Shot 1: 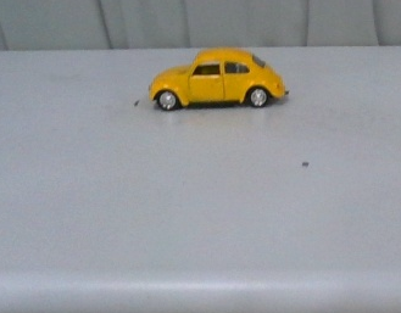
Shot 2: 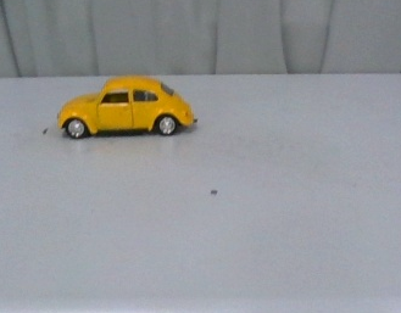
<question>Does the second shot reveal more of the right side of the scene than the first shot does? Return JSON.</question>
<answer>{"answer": "yes"}</answer>
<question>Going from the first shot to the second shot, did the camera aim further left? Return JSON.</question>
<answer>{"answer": "no"}</answer>
